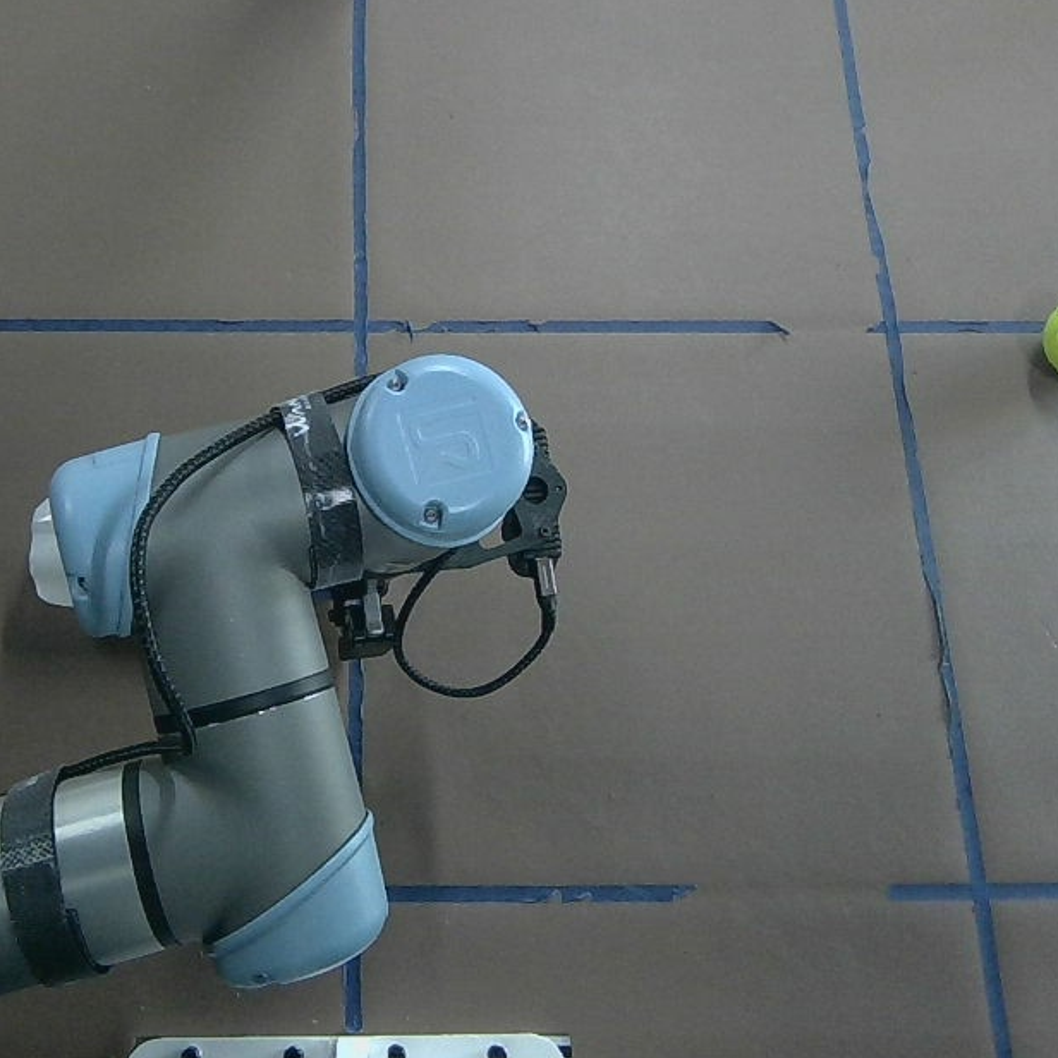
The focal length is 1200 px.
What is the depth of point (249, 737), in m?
0.463
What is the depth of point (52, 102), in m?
0.972
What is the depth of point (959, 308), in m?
0.904
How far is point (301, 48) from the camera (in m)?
0.984
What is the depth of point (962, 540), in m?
0.842
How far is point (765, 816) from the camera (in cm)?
77.3
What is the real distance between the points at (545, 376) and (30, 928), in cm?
55.8
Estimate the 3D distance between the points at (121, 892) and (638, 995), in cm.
41.2
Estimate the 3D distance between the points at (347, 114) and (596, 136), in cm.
20.0
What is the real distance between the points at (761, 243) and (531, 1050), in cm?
59.8
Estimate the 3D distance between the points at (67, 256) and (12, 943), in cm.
58.8
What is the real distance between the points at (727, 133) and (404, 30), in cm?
27.7
